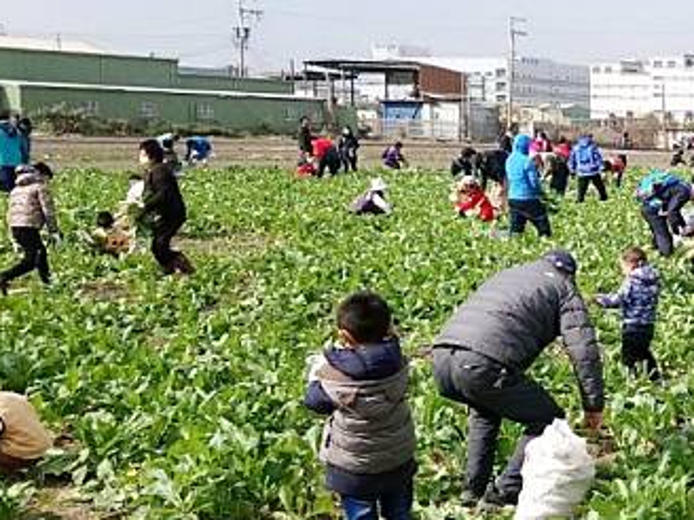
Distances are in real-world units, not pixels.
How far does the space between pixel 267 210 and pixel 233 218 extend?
1265mm

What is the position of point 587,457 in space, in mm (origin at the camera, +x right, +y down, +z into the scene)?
(1238, 1020, 5784)

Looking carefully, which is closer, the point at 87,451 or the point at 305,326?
the point at 87,451

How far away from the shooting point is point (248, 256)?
15.6m

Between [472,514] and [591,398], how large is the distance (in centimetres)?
91

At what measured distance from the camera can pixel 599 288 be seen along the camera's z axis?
12.8 metres

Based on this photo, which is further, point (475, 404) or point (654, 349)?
point (654, 349)

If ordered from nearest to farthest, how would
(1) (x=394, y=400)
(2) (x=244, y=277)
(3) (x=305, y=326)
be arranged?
1. (1) (x=394, y=400)
2. (3) (x=305, y=326)
3. (2) (x=244, y=277)

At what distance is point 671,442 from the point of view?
6590mm

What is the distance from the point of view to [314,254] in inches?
606

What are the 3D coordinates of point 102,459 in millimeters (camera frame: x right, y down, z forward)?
(-1508, 1238, 7082)

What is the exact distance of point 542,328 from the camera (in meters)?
6.11

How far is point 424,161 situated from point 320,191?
18684 millimetres

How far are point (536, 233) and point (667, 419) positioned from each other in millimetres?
10415

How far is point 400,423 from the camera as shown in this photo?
17.3ft

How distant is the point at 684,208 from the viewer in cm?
1546

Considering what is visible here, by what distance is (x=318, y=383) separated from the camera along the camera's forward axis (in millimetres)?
5227

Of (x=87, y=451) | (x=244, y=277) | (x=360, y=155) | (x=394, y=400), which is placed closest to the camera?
(x=394, y=400)

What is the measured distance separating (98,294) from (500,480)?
7676mm

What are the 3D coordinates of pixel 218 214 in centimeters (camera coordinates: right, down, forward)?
(-230, -82, 2076)

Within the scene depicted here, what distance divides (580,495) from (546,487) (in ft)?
0.78

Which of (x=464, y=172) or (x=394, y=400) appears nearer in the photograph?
(x=394, y=400)

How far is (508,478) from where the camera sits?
6214 mm
